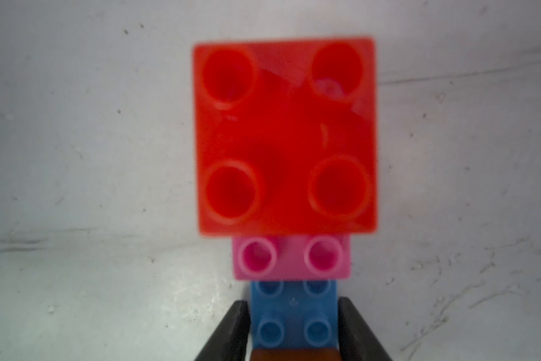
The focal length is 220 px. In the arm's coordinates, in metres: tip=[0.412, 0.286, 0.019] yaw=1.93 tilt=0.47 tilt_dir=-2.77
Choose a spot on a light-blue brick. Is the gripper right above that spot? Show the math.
Light-blue brick: pixel (295, 316)
Spot straight below the gripper: (291, 311)
Offset right in the image ≈ 0.001 m
Offset up in the image ≈ 0.008 m, after correcting for the viewing angle (in raw pixels, the point is below the landing spot)
Image right, in the arm's axes = (cos(yaw), sin(yaw)) = (cos(1.93), sin(1.93)) = (-0.352, 0.936)
Image up, in the arm's axes = (-sin(yaw), cos(yaw)) = (-0.936, -0.352)
Move = offset right × image right + offset up × image up = 0.001 × (-0.352, 0.936) + 0.008 × (-0.936, -0.352) = (-0.008, -0.002) m
New position = tip + move = (0.412, 0.286) + (-0.008, -0.002) = (0.404, 0.284) m
Length of the move = √((-0.008)² + (-0.002)²) = 0.008 m
Lined up (within 0.02 m)? 0.008 < 0.02, so yes
